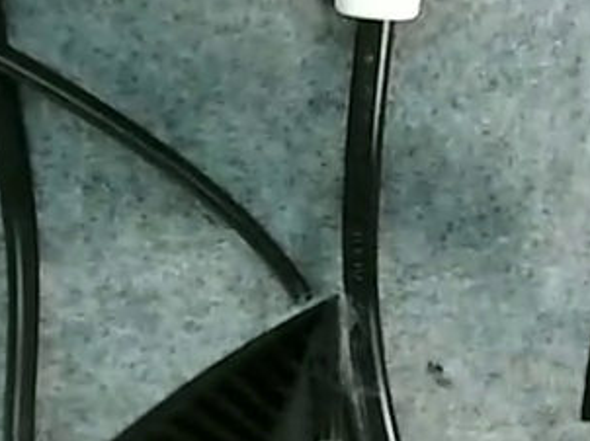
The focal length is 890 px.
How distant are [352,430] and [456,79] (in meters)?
0.064

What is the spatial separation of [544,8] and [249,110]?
4.7 centimetres

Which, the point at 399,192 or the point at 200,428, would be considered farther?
the point at 399,192

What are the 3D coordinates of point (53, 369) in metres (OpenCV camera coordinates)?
(-0.042, 0.026, 0.162)

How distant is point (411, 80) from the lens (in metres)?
0.132

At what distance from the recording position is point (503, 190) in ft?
0.447

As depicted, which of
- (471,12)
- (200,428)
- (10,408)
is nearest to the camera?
(200,428)

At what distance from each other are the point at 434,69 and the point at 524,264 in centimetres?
3.5

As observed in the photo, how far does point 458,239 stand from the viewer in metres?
0.140

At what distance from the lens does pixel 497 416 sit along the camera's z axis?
151 millimetres

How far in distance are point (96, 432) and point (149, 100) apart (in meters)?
0.063

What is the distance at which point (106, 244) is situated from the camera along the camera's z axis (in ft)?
0.496

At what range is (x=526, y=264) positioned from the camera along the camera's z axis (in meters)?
0.140

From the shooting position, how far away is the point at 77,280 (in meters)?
0.155

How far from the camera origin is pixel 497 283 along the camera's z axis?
0.465 ft

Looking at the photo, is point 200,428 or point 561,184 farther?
point 561,184

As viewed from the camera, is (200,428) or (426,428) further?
(426,428)

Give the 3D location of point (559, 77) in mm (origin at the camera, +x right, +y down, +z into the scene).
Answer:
(39, -21, 129)

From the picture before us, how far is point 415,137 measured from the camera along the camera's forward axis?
13.6cm

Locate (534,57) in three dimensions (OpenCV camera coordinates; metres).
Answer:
(0.035, -0.024, 0.129)

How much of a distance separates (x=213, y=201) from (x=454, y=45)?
0.045 metres

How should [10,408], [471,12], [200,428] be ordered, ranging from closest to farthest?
[200,428], [471,12], [10,408]
